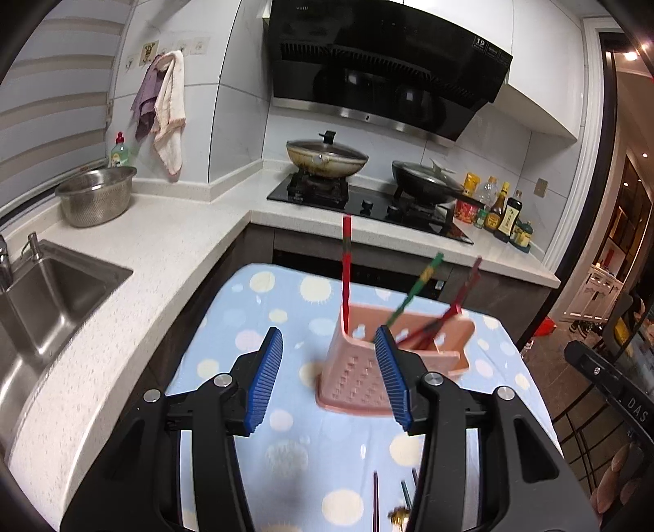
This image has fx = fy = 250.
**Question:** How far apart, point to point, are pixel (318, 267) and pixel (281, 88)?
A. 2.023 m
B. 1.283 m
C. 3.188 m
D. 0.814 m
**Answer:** D. 0.814 m

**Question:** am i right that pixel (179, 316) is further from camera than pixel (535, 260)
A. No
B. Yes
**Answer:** A. No

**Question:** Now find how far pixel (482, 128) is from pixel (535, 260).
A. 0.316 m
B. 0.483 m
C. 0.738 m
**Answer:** C. 0.738 m

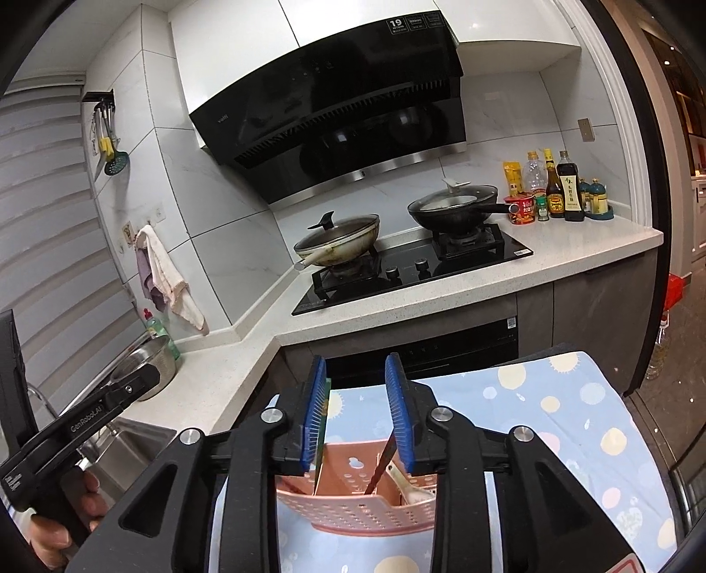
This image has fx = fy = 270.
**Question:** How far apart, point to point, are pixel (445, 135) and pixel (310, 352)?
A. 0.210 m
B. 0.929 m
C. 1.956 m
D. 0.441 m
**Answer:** B. 0.929 m

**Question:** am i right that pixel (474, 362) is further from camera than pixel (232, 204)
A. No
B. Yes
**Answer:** A. No

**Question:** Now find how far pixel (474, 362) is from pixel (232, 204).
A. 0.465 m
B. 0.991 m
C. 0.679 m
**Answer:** B. 0.991 m

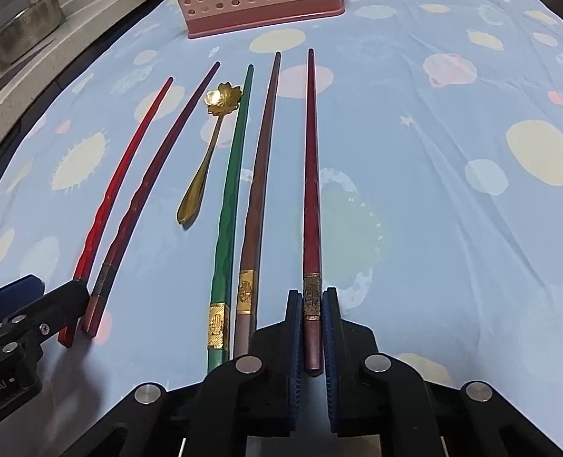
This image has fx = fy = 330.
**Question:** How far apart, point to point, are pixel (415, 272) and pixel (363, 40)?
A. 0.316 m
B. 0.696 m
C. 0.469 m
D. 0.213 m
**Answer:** D. 0.213 m

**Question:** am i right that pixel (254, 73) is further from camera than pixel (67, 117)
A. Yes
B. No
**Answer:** B. No

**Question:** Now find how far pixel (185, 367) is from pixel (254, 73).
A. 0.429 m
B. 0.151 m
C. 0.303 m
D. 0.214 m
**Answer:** D. 0.214 m

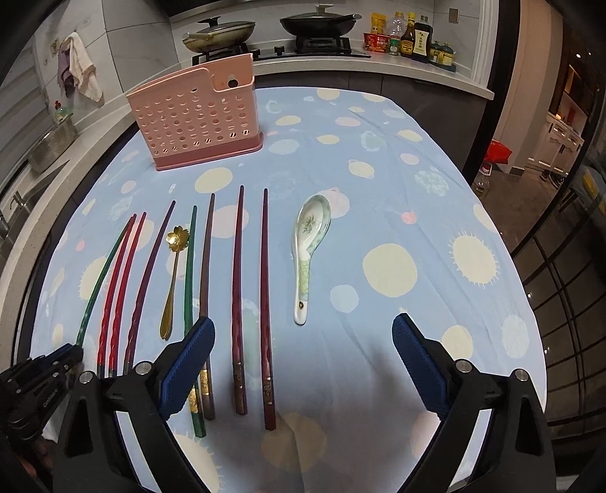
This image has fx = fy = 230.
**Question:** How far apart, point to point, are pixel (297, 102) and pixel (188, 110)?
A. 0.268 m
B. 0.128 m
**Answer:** A. 0.268 m

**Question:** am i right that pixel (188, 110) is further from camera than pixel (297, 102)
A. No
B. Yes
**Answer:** A. No

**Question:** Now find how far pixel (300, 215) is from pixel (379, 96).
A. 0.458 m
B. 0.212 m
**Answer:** A. 0.458 m

